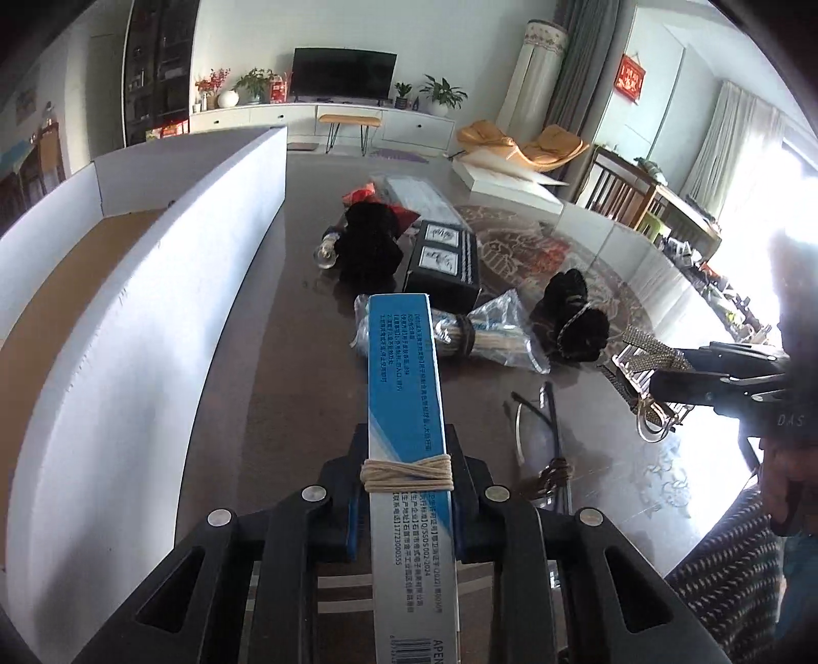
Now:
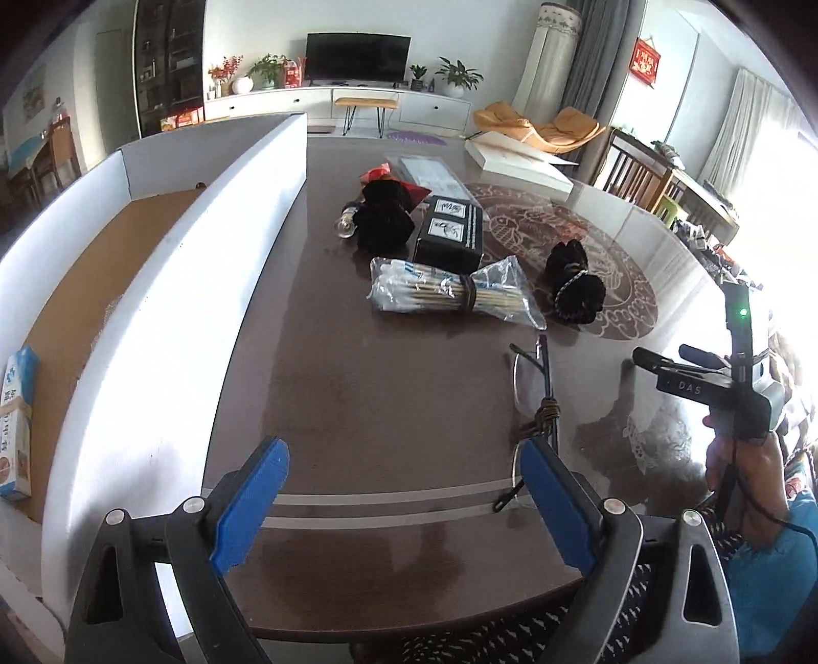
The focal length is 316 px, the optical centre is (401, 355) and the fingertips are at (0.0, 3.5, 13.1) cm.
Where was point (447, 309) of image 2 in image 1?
[442, 355]
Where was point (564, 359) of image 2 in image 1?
[566, 402]
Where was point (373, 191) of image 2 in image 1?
[357, 215]
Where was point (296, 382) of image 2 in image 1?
[273, 441]
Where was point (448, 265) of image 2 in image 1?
[441, 301]
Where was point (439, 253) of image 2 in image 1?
[430, 288]
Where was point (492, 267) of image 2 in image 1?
[491, 305]
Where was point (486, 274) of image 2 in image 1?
[486, 313]
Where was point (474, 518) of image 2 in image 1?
[478, 592]
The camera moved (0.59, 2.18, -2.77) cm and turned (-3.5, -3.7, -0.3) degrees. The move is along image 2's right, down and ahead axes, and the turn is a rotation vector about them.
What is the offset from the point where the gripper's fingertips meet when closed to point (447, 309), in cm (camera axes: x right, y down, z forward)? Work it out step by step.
In image 1: (442, 355)
Lens distortion: small
With the camera's turn undone = (442, 355) rotated by (3.5, 3.7, 0.3) degrees = (463, 336)
Shift in y = 336 - 309 = 27 px
Pixels from centre = 336 - 355 = -19 px
Depth = (focal length * move down - pixels from centre * move ahead) / shift = (316 * 2.18 - (-19) * (-2.77)) / 27 = (688.88 - 52.63) / 27 = 636.25 / 27 = 23.6 cm
Right of the camera = (x - centre x) * depth / focal length = (447 - 401) * 23.6 / 316 = 3.4 cm
Down from the camera = (y - centre y) * depth / focal length = (309 - 355) * 23.6 / 316 = -3.4 cm
From the fingertips = (right, down, depth) - fingertips = (3.4, -3.4, 23.6) - (0.0, 3.5, 13.1) = (3.4, -6.9, 10.5) cm
If I closed now, would that point be between the fingertips? no
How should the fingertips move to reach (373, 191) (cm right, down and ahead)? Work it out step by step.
In image 1: (357, 215)
Lens distortion: too large to triangulate
Depth by eye ~ 28.8 cm
Right of the camera ~ -2.8 cm
Down from the camera ~ -16.5 cm
From the fingertips = (right, down, depth) - fingertips = (-2.8, -16.5, 28.8) - (0.0, 3.5, 13.1) = (-2.8, -20.0, 15.7) cm
If I closed now, would that point be between the fingertips? no
